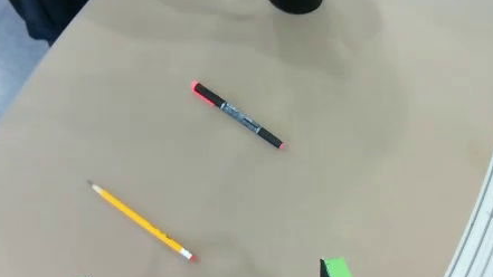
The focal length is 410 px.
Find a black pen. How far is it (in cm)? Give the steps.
Pixel: (197, 87)
Edge pixels: (192, 85), (284, 146)
Size in pixels = √((284 - 192)² + (146 - 85)²) = 110 px
Physical size ≈ 13.5 cm
Distance from the camera = focal length · physical size / size in pixels = 410 · 13.5 / 110 = 50.3 cm
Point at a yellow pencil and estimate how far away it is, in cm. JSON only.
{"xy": [172, 244], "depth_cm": 45.7}
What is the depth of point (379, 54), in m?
0.498
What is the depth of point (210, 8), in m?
0.528
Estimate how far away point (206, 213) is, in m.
0.469
